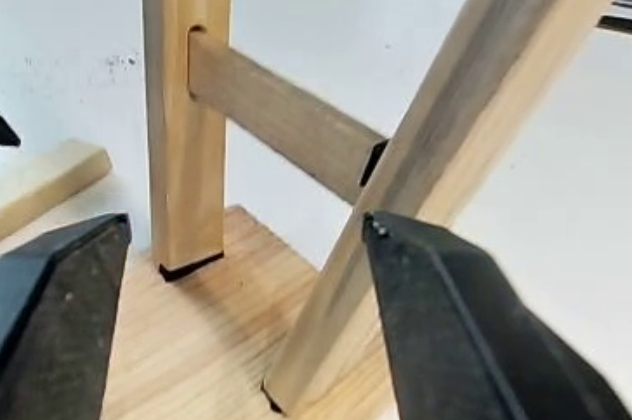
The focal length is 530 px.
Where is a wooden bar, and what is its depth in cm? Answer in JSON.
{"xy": [306, 131], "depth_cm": 18.0}
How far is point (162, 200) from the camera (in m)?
0.247
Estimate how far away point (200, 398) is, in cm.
21.7
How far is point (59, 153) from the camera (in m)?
0.348
